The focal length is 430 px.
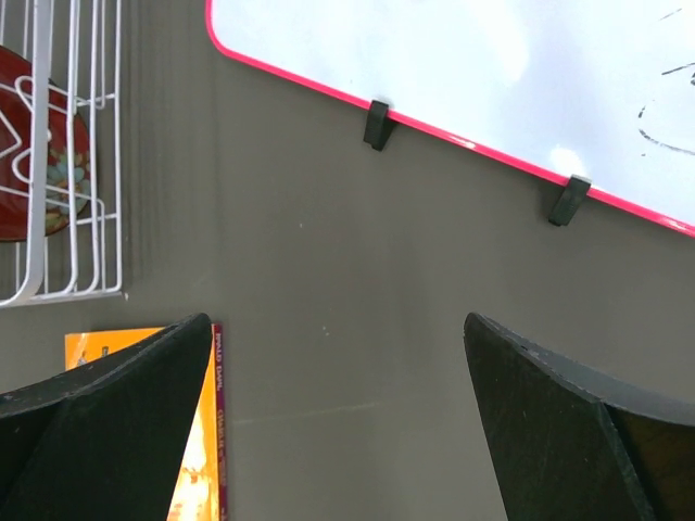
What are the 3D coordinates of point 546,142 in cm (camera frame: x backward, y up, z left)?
(-27.0, 7.8, -12.7)

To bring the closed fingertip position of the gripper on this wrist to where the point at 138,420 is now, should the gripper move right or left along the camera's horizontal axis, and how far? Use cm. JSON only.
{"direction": "left", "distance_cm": 4.4}

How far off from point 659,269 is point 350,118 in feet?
0.81

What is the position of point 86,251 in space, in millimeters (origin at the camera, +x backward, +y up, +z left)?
(-381, 12, 236)

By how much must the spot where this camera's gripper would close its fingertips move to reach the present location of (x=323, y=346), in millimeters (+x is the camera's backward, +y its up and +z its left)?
(-174, -43, 15)

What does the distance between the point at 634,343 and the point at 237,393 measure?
286 millimetres

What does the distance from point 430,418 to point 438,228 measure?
0.449 feet

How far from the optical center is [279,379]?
32.7cm

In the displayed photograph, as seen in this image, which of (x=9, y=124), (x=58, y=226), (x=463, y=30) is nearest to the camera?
(x=463, y=30)

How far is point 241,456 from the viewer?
1.064ft

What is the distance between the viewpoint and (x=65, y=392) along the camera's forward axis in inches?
3.13

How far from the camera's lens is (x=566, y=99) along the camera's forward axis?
0.841ft

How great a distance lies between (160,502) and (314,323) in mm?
221

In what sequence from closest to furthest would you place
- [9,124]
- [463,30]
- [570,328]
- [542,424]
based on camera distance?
[542,424]
[463,30]
[570,328]
[9,124]

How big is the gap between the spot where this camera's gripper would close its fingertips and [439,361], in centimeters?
17.7

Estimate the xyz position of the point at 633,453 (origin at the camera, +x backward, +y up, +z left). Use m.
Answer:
(-0.063, -0.028, -0.043)

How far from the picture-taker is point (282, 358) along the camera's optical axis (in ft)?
1.08

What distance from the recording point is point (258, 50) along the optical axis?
0.34 metres

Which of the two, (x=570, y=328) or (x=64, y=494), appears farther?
(x=570, y=328)

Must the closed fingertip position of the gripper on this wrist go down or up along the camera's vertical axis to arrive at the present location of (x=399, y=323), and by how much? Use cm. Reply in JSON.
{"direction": "down", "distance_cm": 2.4}

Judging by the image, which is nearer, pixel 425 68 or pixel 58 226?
pixel 425 68

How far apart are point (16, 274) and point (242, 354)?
0.24m

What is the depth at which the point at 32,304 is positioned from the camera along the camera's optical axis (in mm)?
380

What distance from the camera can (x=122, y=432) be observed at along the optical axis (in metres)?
0.09

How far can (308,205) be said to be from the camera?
34.2cm

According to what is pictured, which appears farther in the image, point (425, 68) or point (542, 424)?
point (425, 68)

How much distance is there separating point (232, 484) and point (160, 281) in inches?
6.85
